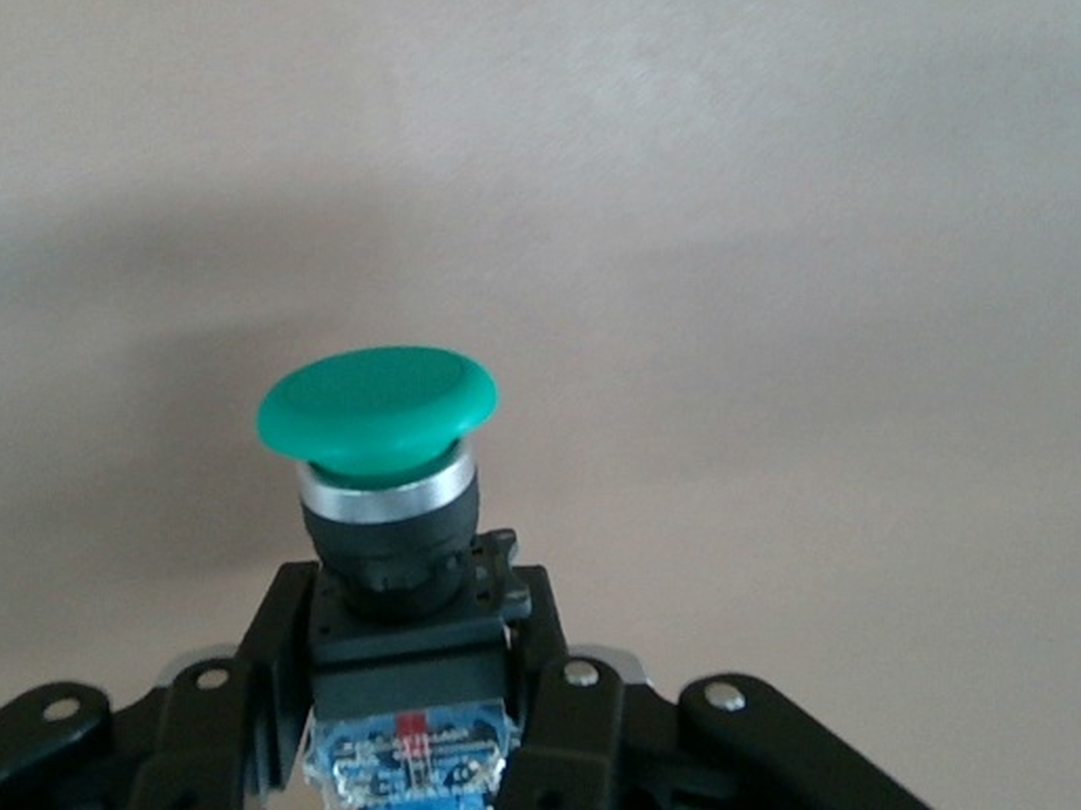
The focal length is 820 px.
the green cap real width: 4 cm
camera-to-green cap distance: 13 cm
